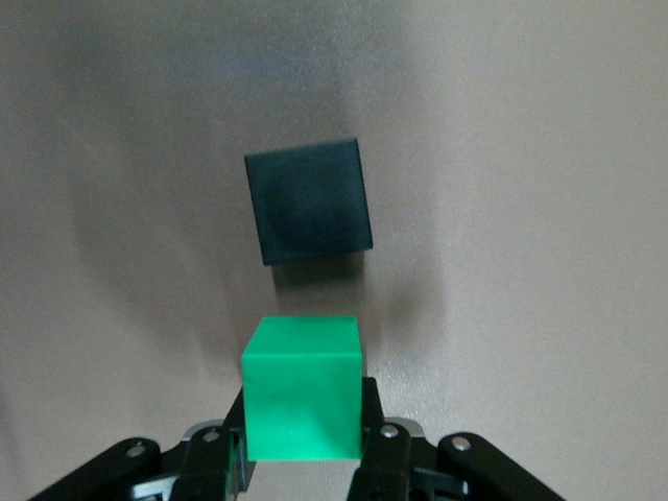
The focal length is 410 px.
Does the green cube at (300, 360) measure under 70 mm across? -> Yes
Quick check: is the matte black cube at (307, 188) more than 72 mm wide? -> No
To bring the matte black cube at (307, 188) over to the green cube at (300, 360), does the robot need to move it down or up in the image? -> down
